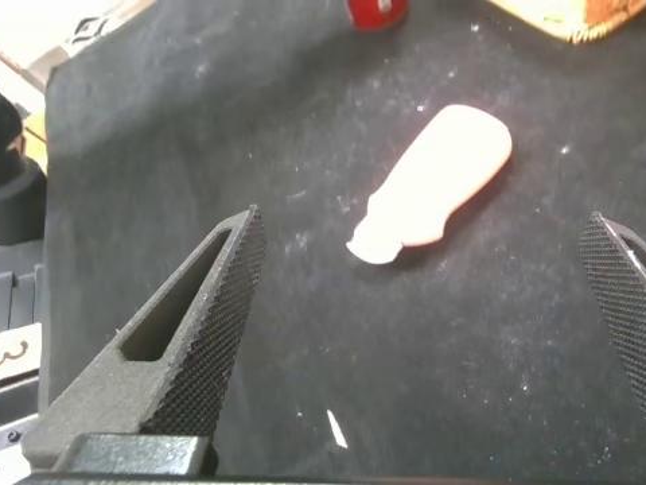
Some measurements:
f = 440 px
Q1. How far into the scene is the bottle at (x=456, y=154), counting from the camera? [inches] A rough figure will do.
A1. 11 in

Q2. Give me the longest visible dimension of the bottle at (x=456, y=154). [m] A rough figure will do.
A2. 0.12 m

